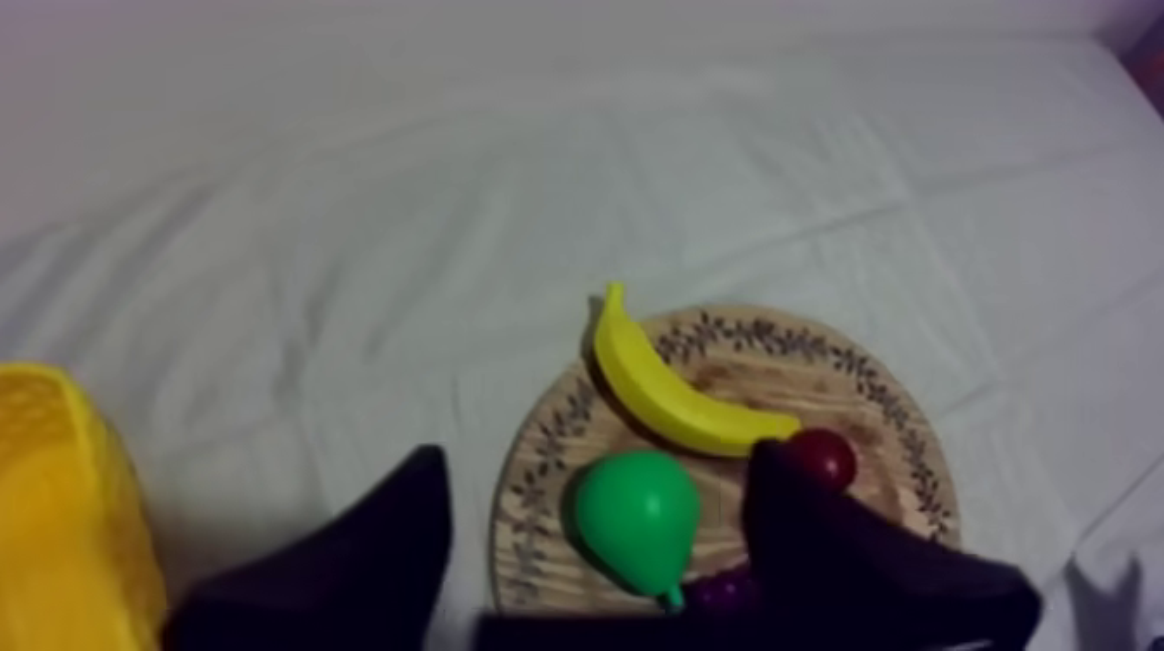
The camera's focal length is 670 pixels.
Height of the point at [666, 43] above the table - 0.8 inches
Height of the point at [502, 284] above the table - 0.0 inches
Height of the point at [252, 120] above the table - 1.1 inches
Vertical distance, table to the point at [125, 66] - 4.4 inches
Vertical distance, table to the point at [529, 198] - 0.0 inches
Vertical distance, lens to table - 16.0 inches
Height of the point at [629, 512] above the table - 2.1 inches
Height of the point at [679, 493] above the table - 2.1 inches
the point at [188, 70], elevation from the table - 3.5 inches
